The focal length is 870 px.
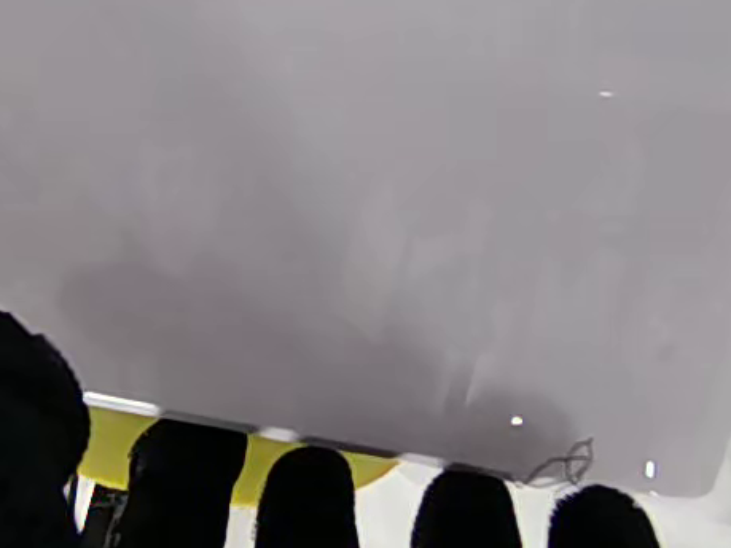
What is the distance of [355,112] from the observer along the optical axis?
0.448 ft

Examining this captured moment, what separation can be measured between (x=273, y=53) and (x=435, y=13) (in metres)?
0.03

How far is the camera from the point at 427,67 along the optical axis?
0.14 metres

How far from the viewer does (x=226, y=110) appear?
5.24 inches

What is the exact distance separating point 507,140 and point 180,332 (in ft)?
0.20

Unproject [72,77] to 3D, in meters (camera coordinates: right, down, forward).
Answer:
(-0.045, -0.030, 0.129)

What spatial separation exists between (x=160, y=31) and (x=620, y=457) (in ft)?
0.34

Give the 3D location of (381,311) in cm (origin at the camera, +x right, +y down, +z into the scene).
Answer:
(0.2, 0.6, 14.1)

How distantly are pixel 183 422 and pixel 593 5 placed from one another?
3.74 inches

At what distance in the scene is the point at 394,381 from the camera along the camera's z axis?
14.2 cm

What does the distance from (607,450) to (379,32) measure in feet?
0.26

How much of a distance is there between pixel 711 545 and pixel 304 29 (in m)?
0.74

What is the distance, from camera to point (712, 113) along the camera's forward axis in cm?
14.8

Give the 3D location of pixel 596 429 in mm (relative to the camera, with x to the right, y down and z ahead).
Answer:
(38, 26, 150)

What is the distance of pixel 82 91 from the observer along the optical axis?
0.13 m

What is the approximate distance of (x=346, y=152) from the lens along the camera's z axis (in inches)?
5.39

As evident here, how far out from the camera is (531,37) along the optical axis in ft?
0.46

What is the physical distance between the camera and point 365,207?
0.14m
